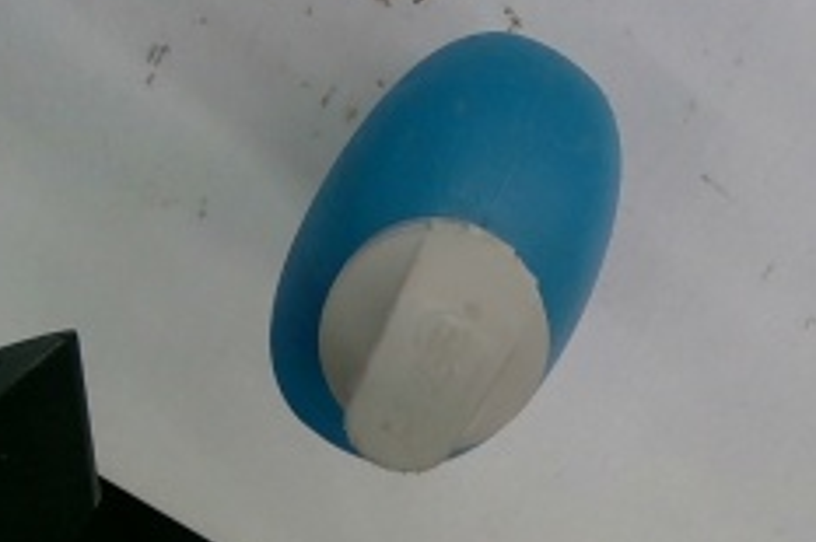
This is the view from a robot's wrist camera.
**teleop here, will the white cap fit between the pads at 0.07 m open?**
yep

**How far is the white cap from me, looking through this camera? In metres, please.**
0.099 m

